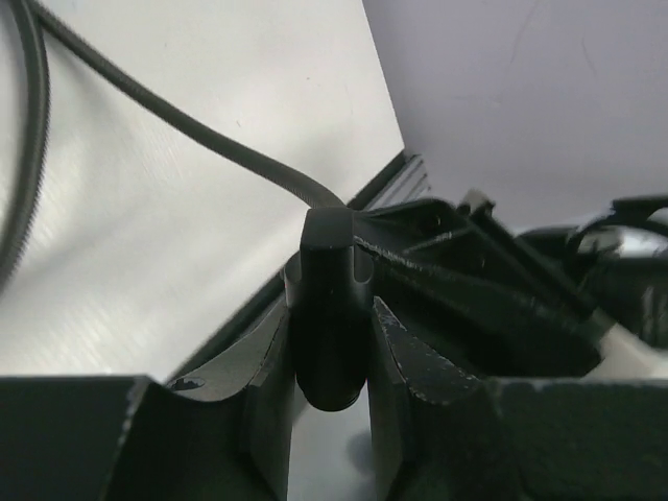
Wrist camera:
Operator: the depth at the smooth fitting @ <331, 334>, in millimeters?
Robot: 116 mm
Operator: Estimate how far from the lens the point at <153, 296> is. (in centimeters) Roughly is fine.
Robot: 36 cm
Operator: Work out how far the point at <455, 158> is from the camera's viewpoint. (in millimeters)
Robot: 787 mm
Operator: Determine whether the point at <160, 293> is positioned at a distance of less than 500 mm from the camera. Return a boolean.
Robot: True
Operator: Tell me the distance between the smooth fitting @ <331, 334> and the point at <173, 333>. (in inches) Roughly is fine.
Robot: 12 in
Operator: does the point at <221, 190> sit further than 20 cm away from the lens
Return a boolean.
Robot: True
